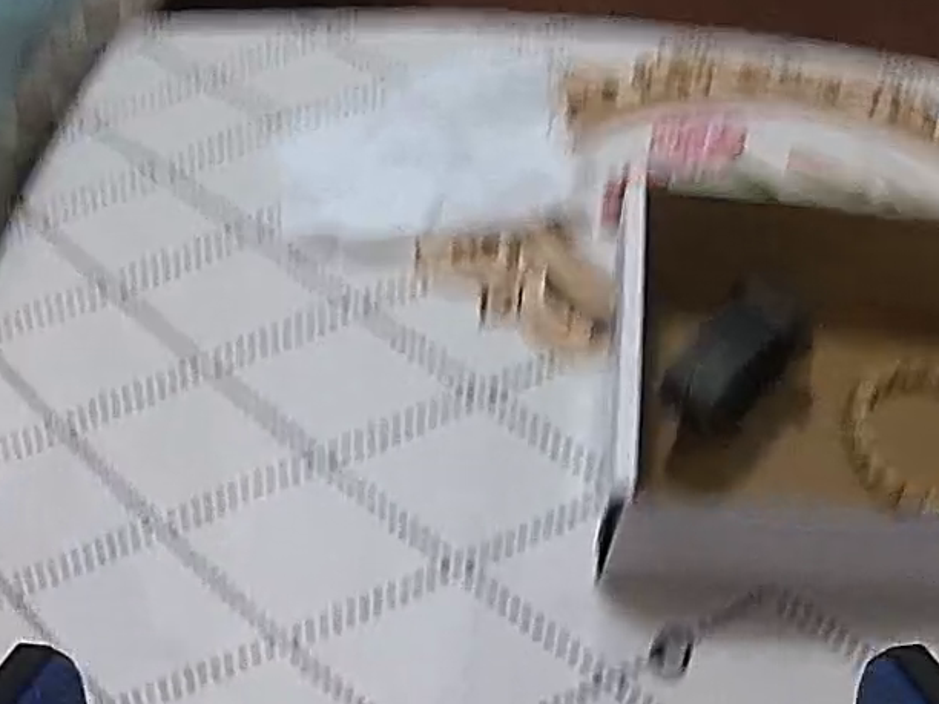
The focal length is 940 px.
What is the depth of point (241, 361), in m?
0.35
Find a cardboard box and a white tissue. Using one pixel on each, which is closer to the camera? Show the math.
Cardboard box: pixel (872, 301), depth ≈ 33.6 cm
White tissue: pixel (462, 149), depth ≈ 39.7 cm
Compare the depths: 33.6 < 39.7
Answer: cardboard box
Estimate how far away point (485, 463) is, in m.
0.33
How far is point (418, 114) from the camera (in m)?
0.41
